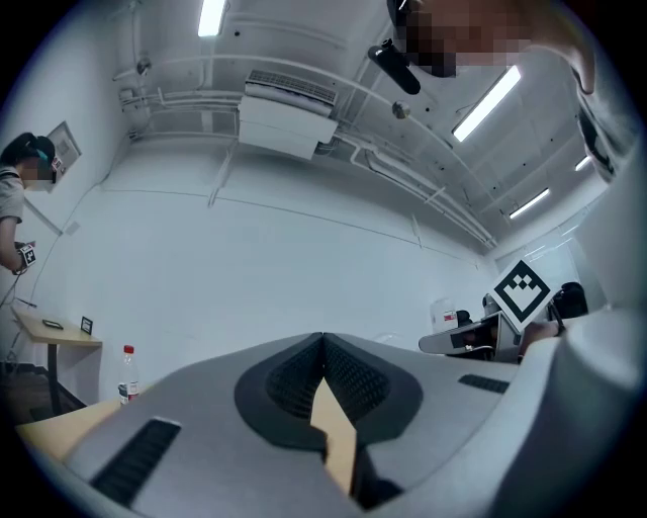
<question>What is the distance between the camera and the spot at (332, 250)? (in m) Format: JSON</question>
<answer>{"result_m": 1.47}</answer>
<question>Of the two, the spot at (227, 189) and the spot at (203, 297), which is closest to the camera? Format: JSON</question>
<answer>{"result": "spot at (203, 297)"}</answer>
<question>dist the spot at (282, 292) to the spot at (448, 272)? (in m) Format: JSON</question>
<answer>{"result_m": 2.66}</answer>
